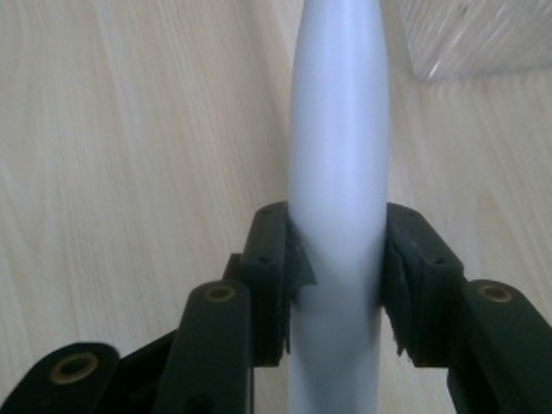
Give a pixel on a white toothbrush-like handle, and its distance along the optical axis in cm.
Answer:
[337, 130], 8.2 cm

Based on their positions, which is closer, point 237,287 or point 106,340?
point 237,287

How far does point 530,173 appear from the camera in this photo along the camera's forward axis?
0.16 metres

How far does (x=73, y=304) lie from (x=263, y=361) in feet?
0.42

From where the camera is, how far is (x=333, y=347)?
0.289 feet

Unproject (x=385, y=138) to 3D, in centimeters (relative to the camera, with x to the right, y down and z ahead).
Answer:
(2.6, -1.6, 8.6)

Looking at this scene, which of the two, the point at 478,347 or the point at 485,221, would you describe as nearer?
the point at 478,347

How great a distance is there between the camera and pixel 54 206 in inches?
6.89

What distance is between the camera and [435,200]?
0.542ft

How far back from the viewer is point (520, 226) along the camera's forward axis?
162mm

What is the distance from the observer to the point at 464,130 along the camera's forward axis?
0.553 ft

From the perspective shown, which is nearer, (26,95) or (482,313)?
(482,313)

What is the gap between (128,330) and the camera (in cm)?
16.6

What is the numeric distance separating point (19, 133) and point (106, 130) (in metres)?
0.04

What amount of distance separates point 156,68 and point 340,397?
6.36 inches

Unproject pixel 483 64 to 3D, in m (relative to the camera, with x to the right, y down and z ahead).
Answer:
(0.093, -0.063, 0.161)

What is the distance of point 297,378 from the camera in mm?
95

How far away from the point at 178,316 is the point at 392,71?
0.487 ft
